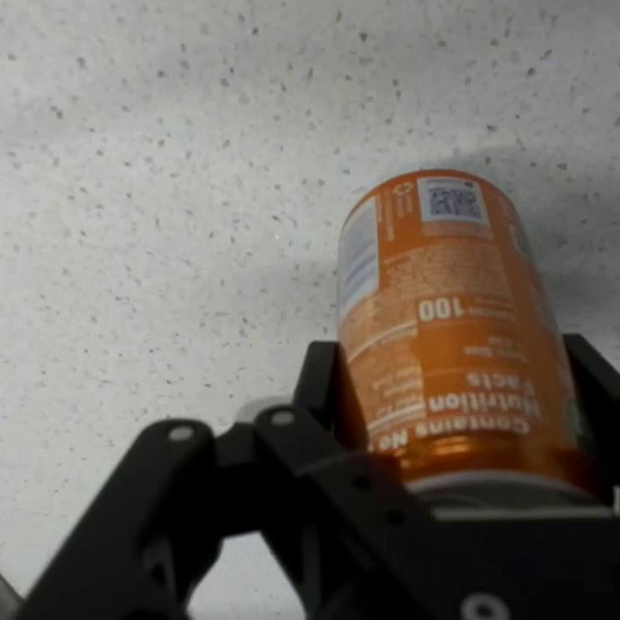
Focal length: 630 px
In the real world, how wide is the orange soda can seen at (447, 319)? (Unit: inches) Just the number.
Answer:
2.0
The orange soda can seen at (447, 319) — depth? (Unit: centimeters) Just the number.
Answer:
13.9
